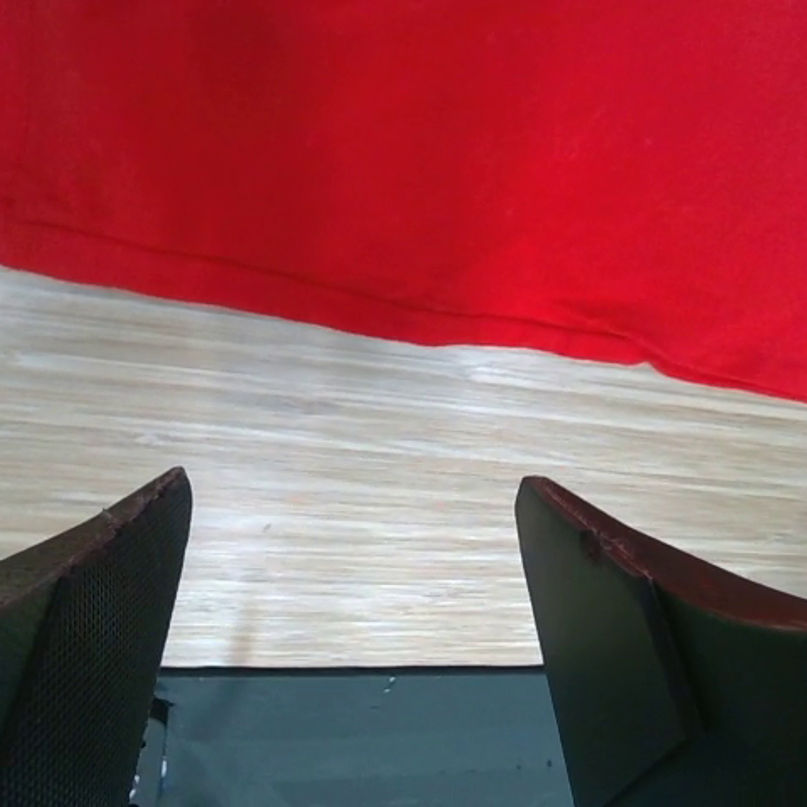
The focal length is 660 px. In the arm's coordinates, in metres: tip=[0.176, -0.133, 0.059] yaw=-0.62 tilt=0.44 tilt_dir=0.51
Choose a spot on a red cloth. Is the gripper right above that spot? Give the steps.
Red cloth: pixel (664, 184)
Spot straight below the gripper: (325, 389)
Offset right in the picture: about 0.095 m
Offset up in the picture: about 0.057 m
Picture right, in the arm's axes = (cos(yaw), sin(yaw)) = (cos(-0.62), sin(-0.62)) = (0.814, -0.581)
Picture up, in the arm's axes = (-sin(yaw), cos(yaw)) = (0.581, 0.814)
Move = offset right * picture right + offset up * picture up = 0.095 * (0.814, -0.581) + 0.057 * (0.581, 0.814) = (0.110, -0.009) m
New position = tip + move = (0.176, -0.133) + (0.110, -0.009) = (0.286, -0.142) m
Length of the move = sqrt(0.110^2 + (-0.009)^2) = 0.110 m
Lined up (within 0.02 m)? 0.110 >= 0.02, so no
